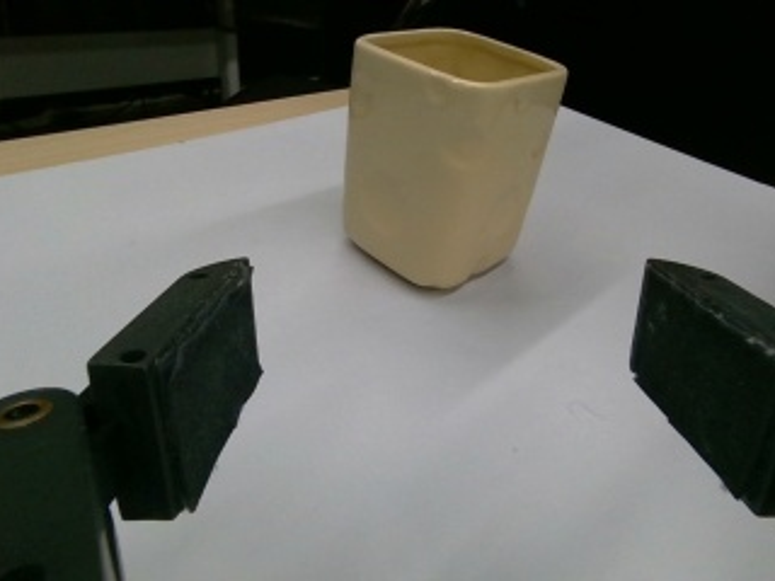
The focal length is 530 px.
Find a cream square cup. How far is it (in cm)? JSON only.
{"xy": [456, 95], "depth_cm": 21.2}
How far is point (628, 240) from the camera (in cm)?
35.8
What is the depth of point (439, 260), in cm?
26.1
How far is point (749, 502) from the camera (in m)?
0.079
